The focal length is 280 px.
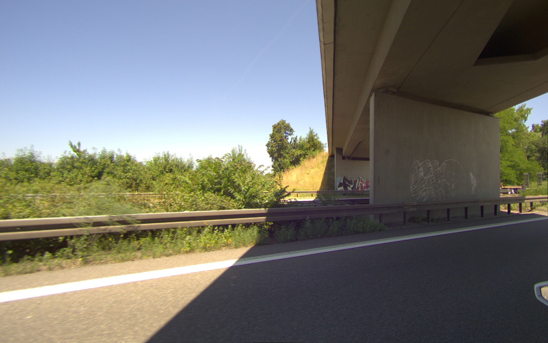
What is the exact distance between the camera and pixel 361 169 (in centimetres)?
3974

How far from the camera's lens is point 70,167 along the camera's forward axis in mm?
27577

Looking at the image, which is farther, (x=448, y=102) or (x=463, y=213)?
(x=448, y=102)

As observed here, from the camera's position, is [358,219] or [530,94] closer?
[358,219]

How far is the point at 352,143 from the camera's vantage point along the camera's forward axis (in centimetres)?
2813

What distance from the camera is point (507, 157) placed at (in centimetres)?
6722

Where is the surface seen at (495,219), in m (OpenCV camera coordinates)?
(7.67, 1.53, 9.81)

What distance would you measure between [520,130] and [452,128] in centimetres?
8392

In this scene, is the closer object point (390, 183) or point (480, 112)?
point (390, 183)

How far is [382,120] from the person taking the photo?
10.1m

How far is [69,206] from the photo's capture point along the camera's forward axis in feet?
17.7

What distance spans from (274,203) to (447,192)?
8.96m

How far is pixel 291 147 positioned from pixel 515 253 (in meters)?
48.2

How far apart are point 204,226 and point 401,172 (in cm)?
774

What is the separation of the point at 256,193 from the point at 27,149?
29684 mm

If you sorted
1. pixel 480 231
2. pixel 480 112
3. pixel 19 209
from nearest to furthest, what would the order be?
pixel 19 209, pixel 480 231, pixel 480 112

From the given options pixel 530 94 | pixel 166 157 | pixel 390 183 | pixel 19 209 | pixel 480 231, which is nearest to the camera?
pixel 19 209

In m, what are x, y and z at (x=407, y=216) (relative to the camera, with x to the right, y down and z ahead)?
(5.05, 1.58, 10.77)

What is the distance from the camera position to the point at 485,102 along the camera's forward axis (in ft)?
42.4

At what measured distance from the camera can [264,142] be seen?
53146mm

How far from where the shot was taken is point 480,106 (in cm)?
1373

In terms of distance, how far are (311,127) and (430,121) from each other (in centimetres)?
4230

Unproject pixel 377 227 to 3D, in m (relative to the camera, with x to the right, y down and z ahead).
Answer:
(2.90, 1.49, 8.03)
